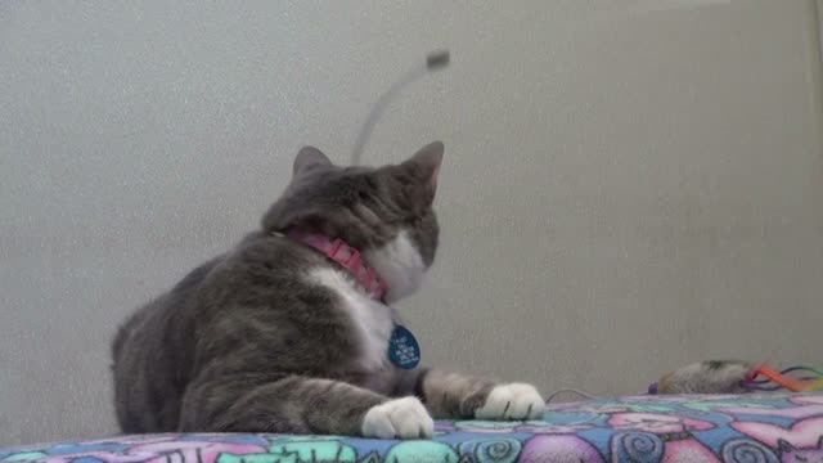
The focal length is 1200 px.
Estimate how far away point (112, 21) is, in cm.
103.8
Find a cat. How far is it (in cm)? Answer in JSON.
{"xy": [305, 323], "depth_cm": 73.4}
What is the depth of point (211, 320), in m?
0.744
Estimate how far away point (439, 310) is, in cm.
105.3
